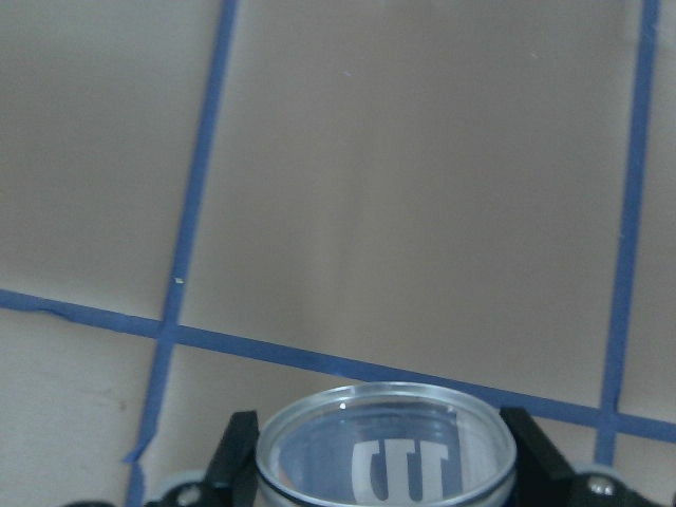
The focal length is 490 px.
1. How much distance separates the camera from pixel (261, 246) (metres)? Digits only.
0.267
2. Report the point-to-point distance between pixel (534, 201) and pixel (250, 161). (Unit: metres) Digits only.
0.157
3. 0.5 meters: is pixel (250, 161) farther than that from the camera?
No
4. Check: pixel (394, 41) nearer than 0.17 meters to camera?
No
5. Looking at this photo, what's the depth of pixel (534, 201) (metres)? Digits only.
0.262
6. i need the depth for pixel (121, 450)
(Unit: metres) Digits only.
0.258
